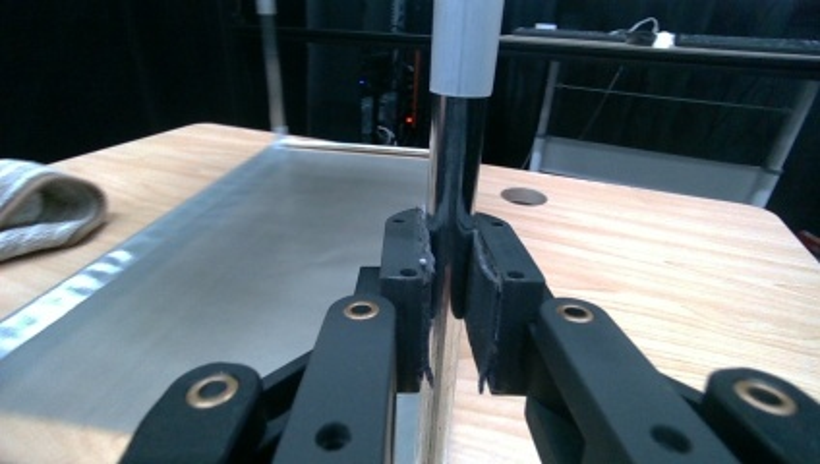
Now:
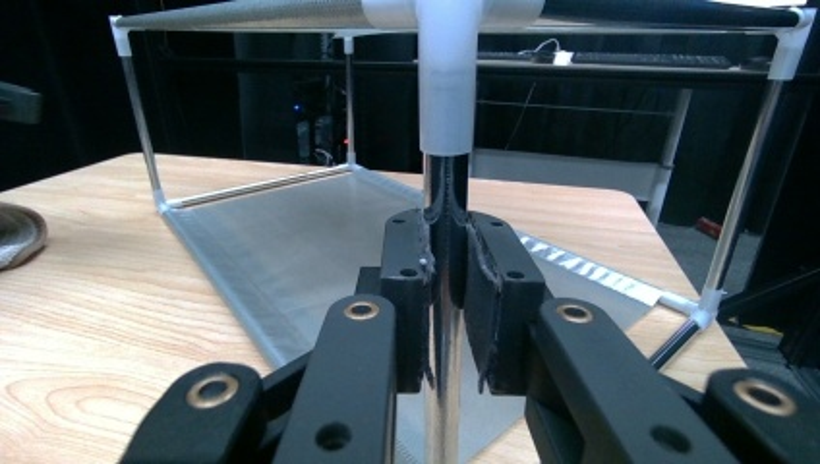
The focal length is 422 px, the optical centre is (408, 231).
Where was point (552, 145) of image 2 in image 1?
[633, 138]
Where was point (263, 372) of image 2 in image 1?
hidden
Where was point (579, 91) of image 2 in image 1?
[672, 79]
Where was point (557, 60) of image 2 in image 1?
[658, 43]
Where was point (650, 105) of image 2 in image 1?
[759, 98]
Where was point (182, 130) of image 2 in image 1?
[249, 100]
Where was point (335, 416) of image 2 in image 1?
on the gripper
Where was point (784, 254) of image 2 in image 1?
out of view
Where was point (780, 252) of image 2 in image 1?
out of view
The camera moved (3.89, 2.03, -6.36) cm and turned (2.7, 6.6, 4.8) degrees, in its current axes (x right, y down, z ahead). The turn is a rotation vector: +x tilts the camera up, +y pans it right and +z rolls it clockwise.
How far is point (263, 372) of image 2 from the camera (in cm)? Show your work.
Same point in image 1: hidden, so can't triangulate
Estimated depth ≈ 25.9 cm
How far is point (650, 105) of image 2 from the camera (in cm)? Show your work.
Same point in image 1: (759, 98)
Lens distortion: small
With the camera's turn undone = (759, 98) rotated by (-2.7, -6.6, -4.8) degrees = (670, 105)
Parallax in x = 670 - 650 = 20 px
Pixels from centre = 670 - 408 = 262 px
Depth = (focal length * move right - pixels from centre * move ahead) / parallax = (422 * 3.89 - 262 * (-6.36)) / 20 = (1641.58 - (-1666.32)) / 20 = 3307.9 / 20 = 165.4 cm
